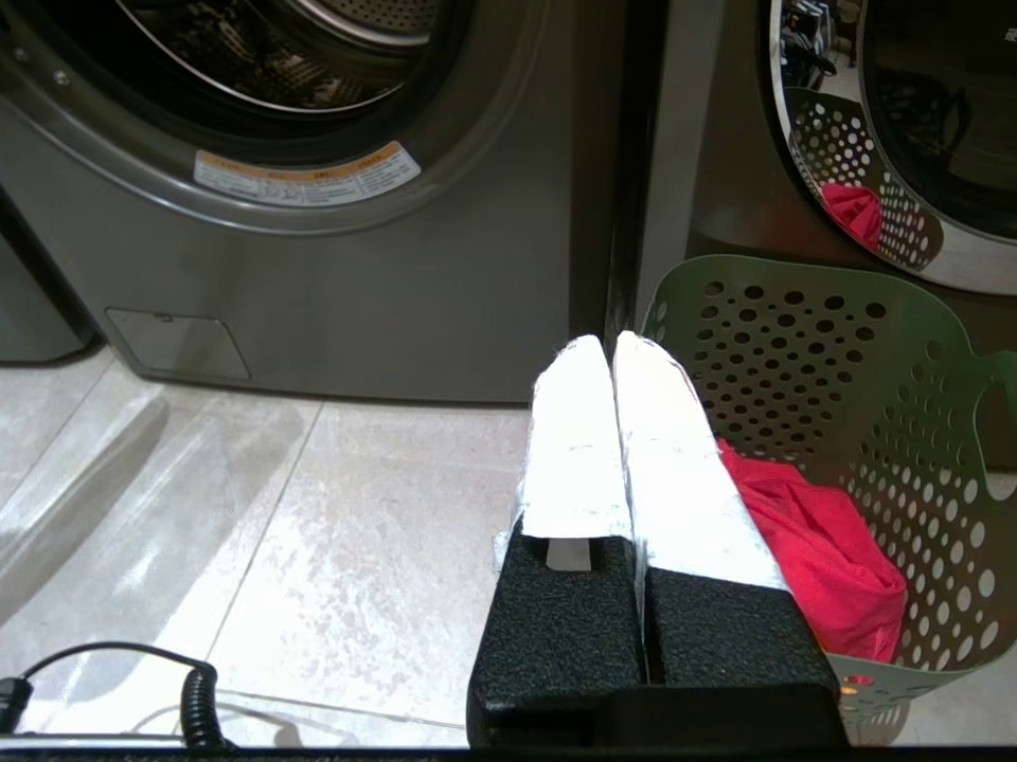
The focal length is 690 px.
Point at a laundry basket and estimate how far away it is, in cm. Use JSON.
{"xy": [821, 350], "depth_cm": 71.1}
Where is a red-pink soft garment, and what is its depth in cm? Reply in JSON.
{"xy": [854, 202], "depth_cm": 59.7}
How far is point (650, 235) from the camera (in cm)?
70.0
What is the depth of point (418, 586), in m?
0.761
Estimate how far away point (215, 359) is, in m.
0.888
